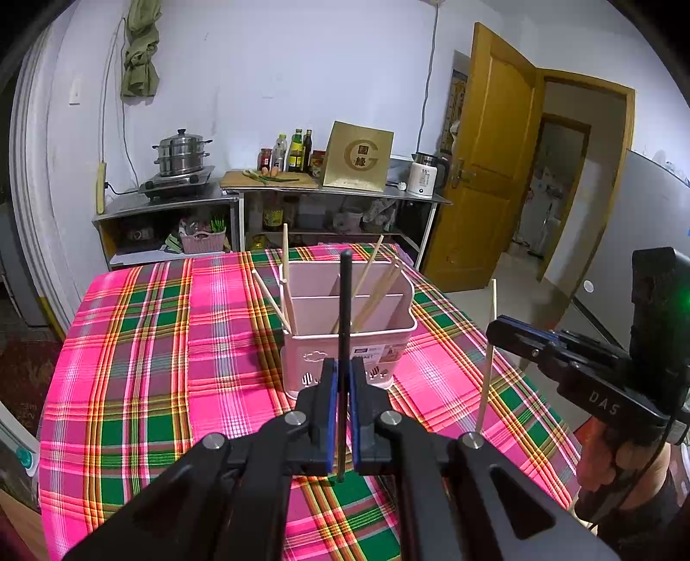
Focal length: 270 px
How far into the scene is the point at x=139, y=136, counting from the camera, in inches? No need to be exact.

approximately 38 in

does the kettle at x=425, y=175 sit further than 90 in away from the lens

no

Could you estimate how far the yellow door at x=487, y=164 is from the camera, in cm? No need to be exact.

approximately 134 cm

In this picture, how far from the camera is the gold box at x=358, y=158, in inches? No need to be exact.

approximately 42 in

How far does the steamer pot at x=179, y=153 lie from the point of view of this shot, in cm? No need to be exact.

approximately 90 cm

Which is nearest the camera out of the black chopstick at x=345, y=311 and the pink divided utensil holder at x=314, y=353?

the black chopstick

